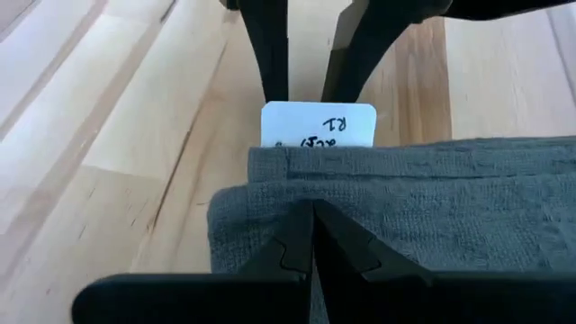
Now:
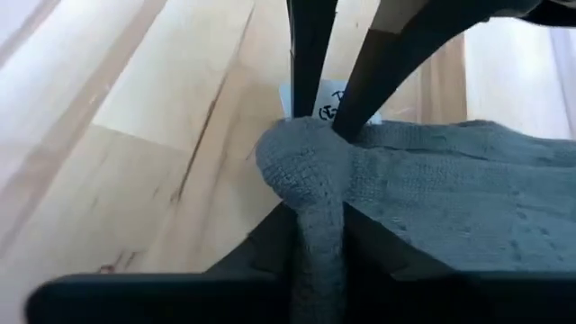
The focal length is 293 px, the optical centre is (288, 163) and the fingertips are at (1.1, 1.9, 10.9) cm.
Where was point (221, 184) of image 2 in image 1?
[193, 211]
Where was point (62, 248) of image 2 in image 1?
[52, 276]
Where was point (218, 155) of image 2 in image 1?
[191, 182]
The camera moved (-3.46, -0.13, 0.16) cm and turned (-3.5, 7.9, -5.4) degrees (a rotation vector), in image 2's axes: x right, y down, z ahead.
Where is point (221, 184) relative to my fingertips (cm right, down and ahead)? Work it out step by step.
In image 1: (193, 211)
Lens distortion: small
With the camera's turn undone = (193, 211) rotated by (3.5, -7.9, 5.4) degrees = (143, 183)
Shift in x = 143 − 221 = -78 px
Pixels from centre = 143 − 288 = -145 px
Depth = (focal length × move right − pixels from centre × move ahead) / shift = (293 × (-3.46) − (-145) × 0.16) / (-78) = (-1013.78 − (-23.2)) / (-78) = -990.58 / (-78) = 12.7 cm
Right of the camera = (x − centre x) × depth / focal length = (221 − 288) × 12.7 / 293 = -2.9 cm
Down from the camera = (y − centre y) × depth / focal length = (184 − 163) × 12.7 / 293 = 0.9 cm
From the fingertips = (right, down, depth) − fingertips = (-2.9, 0.9, 12.7) − (1.1, 1.9, 10.9) = (-4.0, -1.0, 1.8) cm
Between the fingers? no
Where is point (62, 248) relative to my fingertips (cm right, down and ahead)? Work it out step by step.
In image 1: (52, 276)
Lens distortion: small
With the camera's turn undone = (52, 276) rotated by (3.5, -7.9, 5.4) degrees = (-28, 243)
Shift in x = -28 − 62 = -90 px
Pixels from centre = -28 − 288 = -316 px
Depth = (focal length × move right − pixels from centre × move ahead) / shift = (293 × (-3.46) − (-316) × 0.16) / (-90) = (-1013.78 − (-50.56)) / (-90) = -963.22 / (-90) = 10.7 cm
Right of the camera ≈ -8.4 cm
Down from the camera ≈ 3.2 cm
From the fingertips = (right, down, depth) − fingertips = (-8.4, 3.2, 10.7) − (1.1, 1.9, 10.9) = (-9.5, 1.3, -0.2) cm
Between the fingers? no
